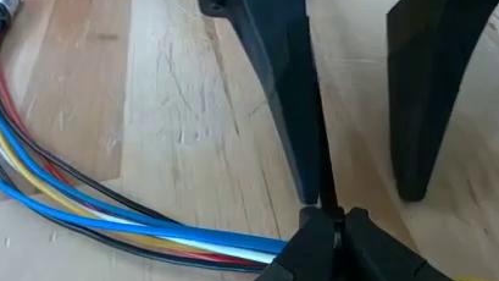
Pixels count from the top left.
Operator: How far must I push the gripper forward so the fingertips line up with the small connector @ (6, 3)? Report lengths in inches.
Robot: 5.1
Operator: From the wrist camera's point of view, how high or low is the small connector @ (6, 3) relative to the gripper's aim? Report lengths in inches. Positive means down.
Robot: -2.4
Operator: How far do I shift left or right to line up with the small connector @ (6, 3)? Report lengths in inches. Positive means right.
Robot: -6.6
